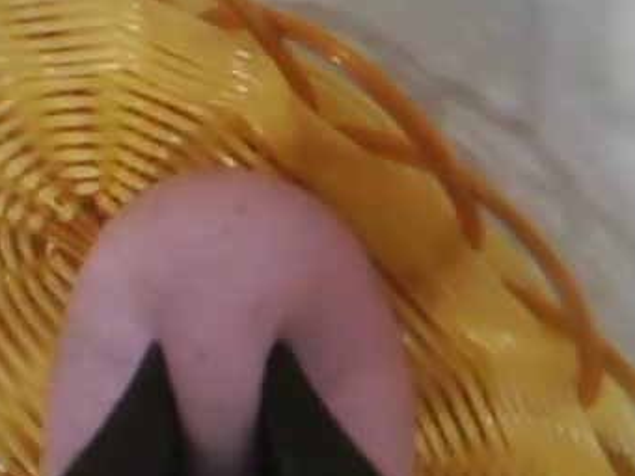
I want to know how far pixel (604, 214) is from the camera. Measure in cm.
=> 14.8
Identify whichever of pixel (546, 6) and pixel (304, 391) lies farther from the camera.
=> pixel (546, 6)
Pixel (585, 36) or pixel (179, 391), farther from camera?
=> pixel (585, 36)
